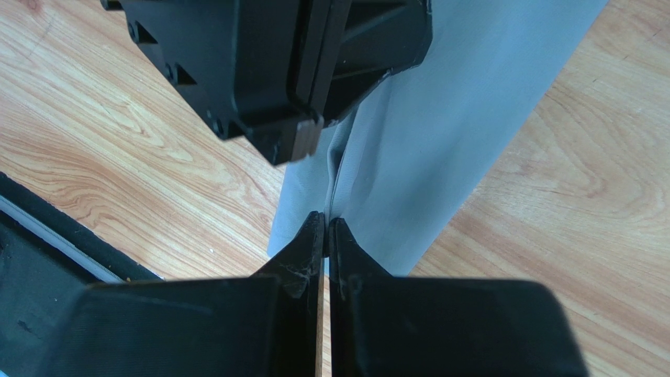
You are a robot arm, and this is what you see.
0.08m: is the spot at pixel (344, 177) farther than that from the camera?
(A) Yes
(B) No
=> (A)
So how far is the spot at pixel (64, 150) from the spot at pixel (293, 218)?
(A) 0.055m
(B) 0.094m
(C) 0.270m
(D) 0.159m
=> (D)
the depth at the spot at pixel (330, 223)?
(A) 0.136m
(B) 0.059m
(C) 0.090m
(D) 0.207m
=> (A)
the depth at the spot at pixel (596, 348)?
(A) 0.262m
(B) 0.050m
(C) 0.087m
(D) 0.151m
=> (D)
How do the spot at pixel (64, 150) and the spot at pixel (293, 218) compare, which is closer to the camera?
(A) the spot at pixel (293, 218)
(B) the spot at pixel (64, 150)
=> (A)
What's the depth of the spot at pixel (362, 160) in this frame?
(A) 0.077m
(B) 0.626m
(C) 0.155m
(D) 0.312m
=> (C)
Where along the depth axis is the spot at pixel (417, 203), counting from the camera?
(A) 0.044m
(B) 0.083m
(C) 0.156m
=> (C)
